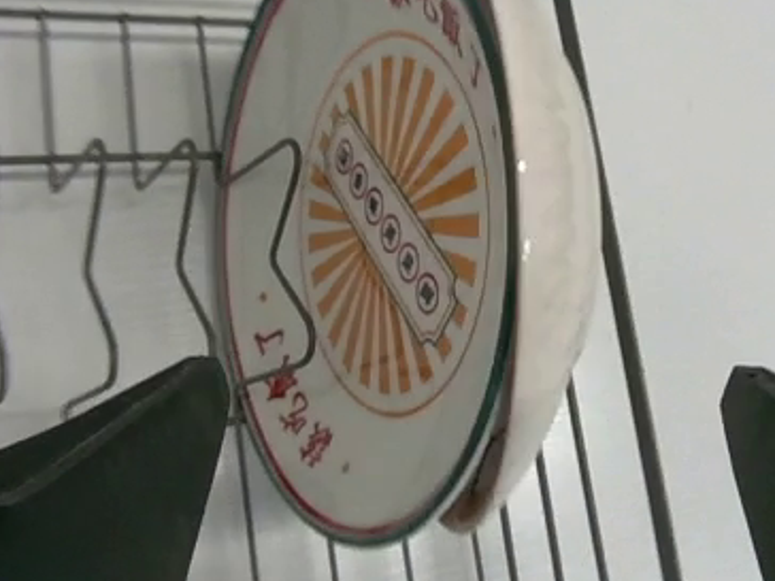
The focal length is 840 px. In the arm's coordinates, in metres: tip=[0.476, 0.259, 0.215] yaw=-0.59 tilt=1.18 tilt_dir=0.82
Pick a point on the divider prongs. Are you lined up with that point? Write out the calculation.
Divider prongs: pixel (90, 286)
Going straight down, the gripper lands at: (313, 448)
Error right in the image ≈ -0.082 m
Error up in the image ≈ 0.067 m
Image right, in the arm's axes = (cos(yaw), sin(yaw)) = (cos(-0.59), sin(-0.59)) = (0.831, -0.556)
Image up, in the arm's axes = (-sin(yaw), cos(yaw)) = (0.556, 0.831)
Move = error right × image right + error up × image up = -0.082 × (0.831, -0.556) + 0.067 × (0.556, 0.831) = (-0.031, 0.101) m
New position = tip + move = (0.476, 0.259) + (-0.031, 0.101) = (0.445, 0.360) m
Length of the move = √((-0.031)² + 0.101²) = 0.106 m
Lined up (within 0.02 m)? 0.106 ≥ 0.02, so no
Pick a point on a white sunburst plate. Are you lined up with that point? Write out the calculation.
White sunburst plate: pixel (384, 222)
Going straight down, the gripper lands at: (313, 448)
Error right in the image ≈ 0.011 m
Error up in the image ≈ 0.068 m
Image right, in the arm's axes = (cos(yaw), sin(yaw)) = (cos(-0.59), sin(-0.59)) = (0.831, -0.556)
Image up, in the arm's axes = (-sin(yaw), cos(yaw)) = (0.556, 0.831)
Move = error right × image right + error up × image up = 0.011 × (0.831, -0.556) + 0.068 × (0.556, 0.831) = (0.047, 0.050) m
New position = tip + move = (0.476, 0.259) + (0.047, 0.050) = (0.523, 0.309) m
Length of the move = √(0.047² + 0.050²) = 0.069 m
Lined up (within 0.02 m)? 0.069 ≥ 0.02, so no
